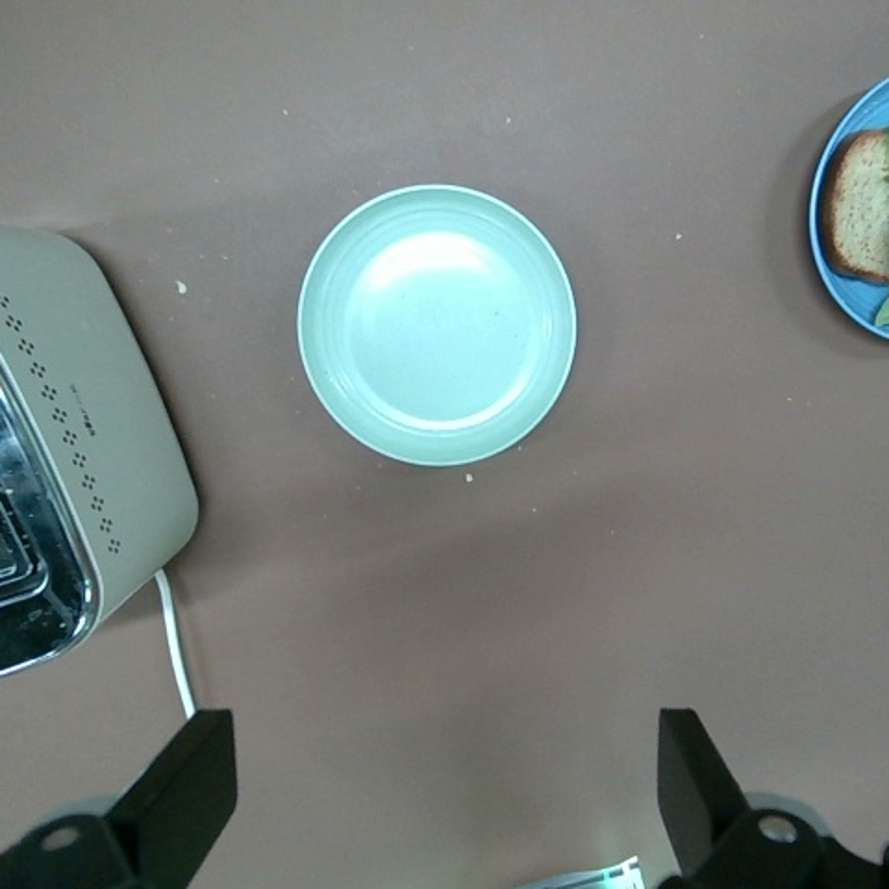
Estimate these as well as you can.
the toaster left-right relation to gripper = left
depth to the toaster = 14.6 in
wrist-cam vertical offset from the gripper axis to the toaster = up by 0.9 in
